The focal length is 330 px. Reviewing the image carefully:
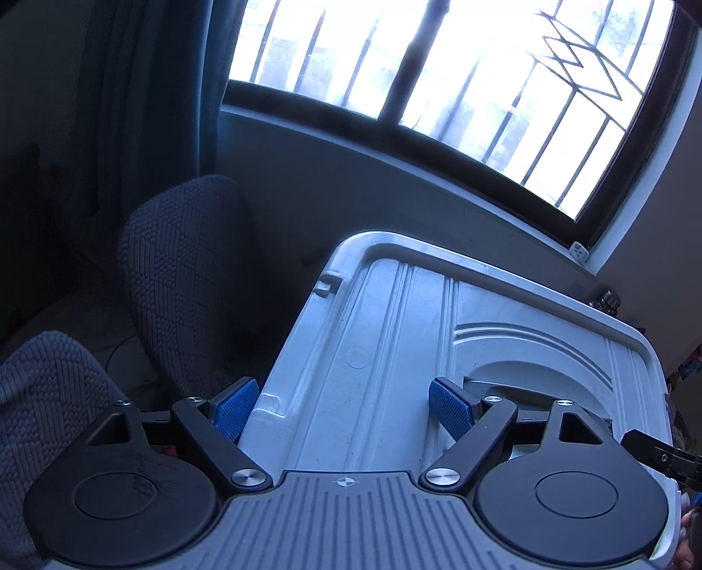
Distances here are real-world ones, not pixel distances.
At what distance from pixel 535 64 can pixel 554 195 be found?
0.42 m

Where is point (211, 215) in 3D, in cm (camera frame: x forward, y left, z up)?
(63.7, 28.6, 18.8)

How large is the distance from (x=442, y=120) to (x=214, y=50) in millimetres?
631

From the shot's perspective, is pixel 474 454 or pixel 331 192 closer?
pixel 474 454

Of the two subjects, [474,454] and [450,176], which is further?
[450,176]

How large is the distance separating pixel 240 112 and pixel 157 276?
499 mm

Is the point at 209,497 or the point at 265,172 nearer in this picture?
the point at 209,497

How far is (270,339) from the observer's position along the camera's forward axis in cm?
90.8

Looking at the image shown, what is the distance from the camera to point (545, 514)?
0.04 meters

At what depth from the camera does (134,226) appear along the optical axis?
0.47 metres

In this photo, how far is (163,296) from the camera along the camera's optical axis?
0.54 meters

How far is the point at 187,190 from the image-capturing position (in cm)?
57.6

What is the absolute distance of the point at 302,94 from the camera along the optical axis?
797 millimetres

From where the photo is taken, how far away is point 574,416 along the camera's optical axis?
80 mm

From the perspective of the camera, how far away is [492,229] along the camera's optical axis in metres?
0.79

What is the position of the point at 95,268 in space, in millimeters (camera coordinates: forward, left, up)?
(856, 835, 121)

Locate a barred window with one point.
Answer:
(439, 66)

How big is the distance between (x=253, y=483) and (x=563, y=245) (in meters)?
1.07
